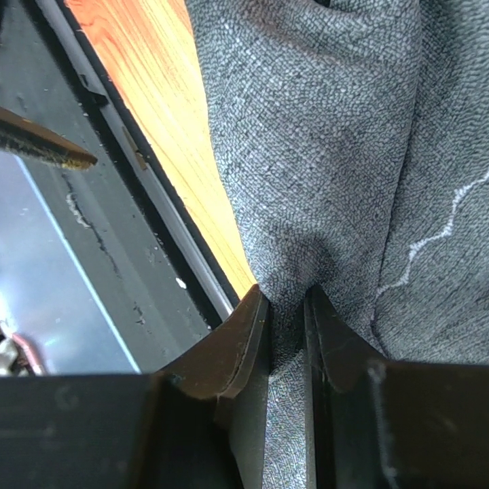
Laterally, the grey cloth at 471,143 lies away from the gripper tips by 0.047 m right.
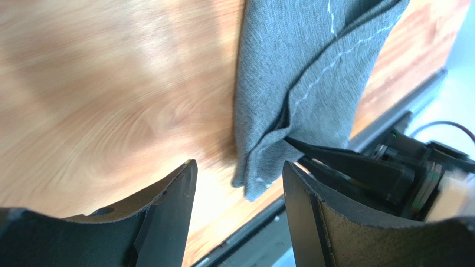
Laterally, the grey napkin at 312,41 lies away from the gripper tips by 0.066 m right.
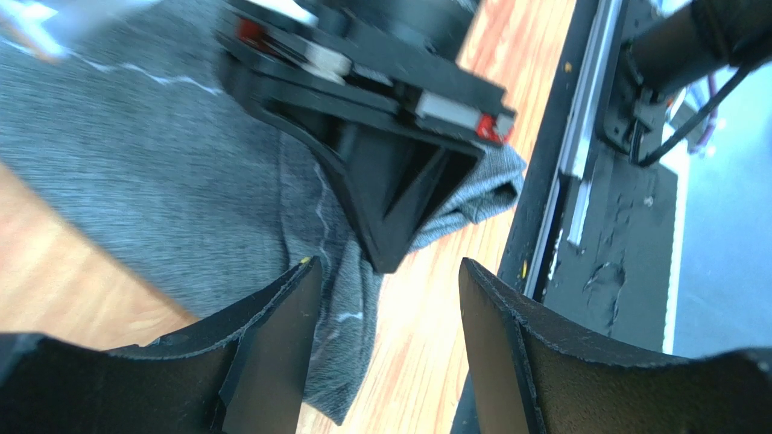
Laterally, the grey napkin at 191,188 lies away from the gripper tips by 0.097 m left.
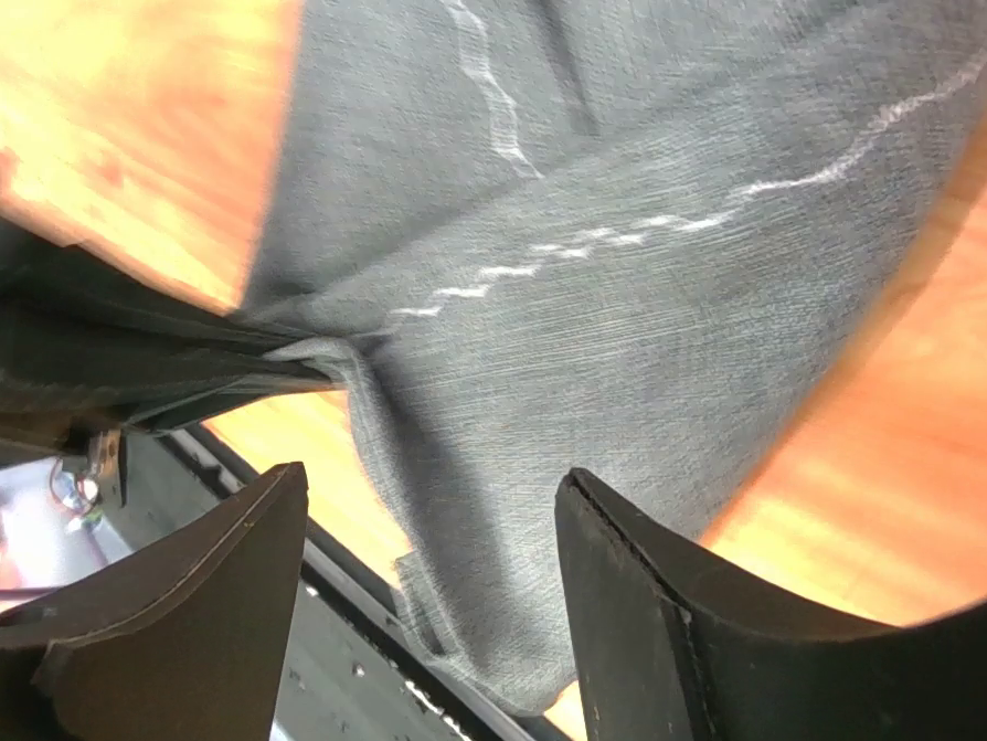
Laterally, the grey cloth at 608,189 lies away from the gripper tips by 0.046 m right.
